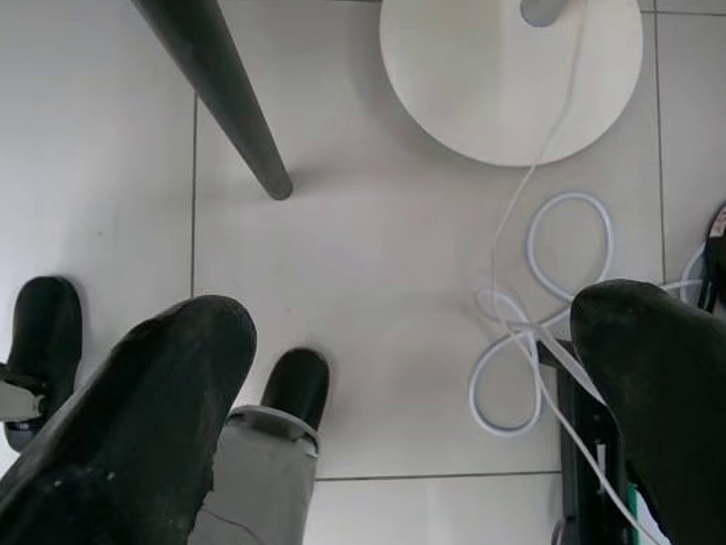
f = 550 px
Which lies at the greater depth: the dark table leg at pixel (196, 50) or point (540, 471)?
point (540, 471)
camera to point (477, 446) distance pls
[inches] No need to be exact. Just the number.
26
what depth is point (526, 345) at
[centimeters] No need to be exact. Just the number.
65
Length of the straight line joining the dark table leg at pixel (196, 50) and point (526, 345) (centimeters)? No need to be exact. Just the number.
54
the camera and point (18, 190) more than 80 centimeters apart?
no
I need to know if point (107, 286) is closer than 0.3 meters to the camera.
no
